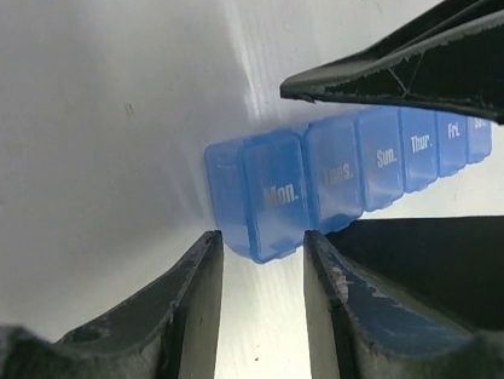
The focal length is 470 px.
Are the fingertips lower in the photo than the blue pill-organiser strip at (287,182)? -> yes
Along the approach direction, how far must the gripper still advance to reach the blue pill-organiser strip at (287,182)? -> 0.014 m
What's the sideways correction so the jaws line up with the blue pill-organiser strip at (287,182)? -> right by 0.008 m
